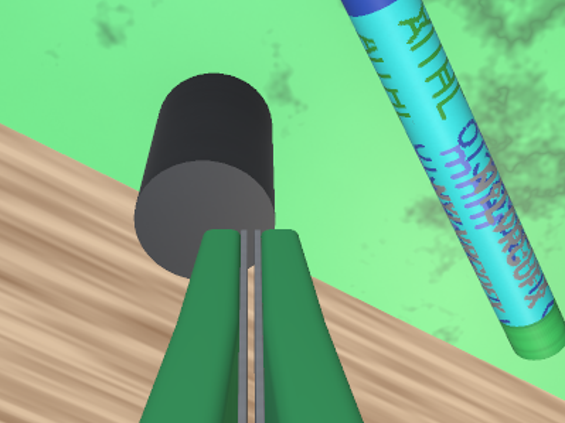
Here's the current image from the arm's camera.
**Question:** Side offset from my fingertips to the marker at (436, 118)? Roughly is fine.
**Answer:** Right: 4 centimeters

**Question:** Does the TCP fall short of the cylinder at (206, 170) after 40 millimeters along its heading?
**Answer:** Yep

